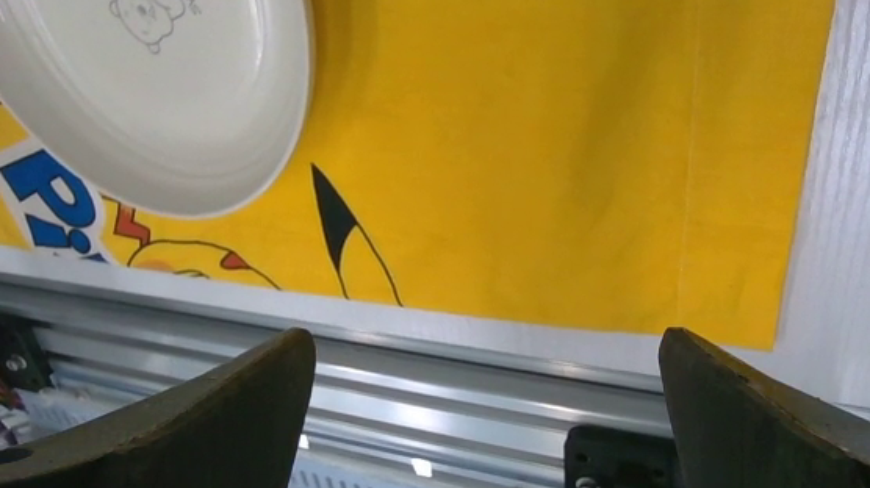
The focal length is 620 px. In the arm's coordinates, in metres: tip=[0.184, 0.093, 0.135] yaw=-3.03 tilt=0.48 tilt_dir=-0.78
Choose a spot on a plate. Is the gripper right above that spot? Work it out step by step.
Plate: at (158, 43)
Where the gripper would land: (582, 163)
Offset right in the image ≈ -0.203 m
Offset up in the image ≈ 0.036 m
Image right, in the arm's axes = (cos(yaw), sin(yaw)) = (cos(-3.03), sin(-3.03)) = (-0.994, -0.111)
Image up, in the arm's axes = (-sin(yaw), cos(yaw)) = (0.111, -0.994)
Move = offset right * image right + offset up * image up = -0.203 * (-0.994, -0.111) + 0.036 * (0.111, -0.994) = (0.206, -0.013) m
New position = tip + move = (0.184, 0.093) + (0.206, -0.013) = (0.390, 0.080) m
Distance to move = sqrt(0.206^2 + (-0.013)^2) = 0.206 m
Lined up (within 0.02 m)? 0.206 >= 0.02, so no
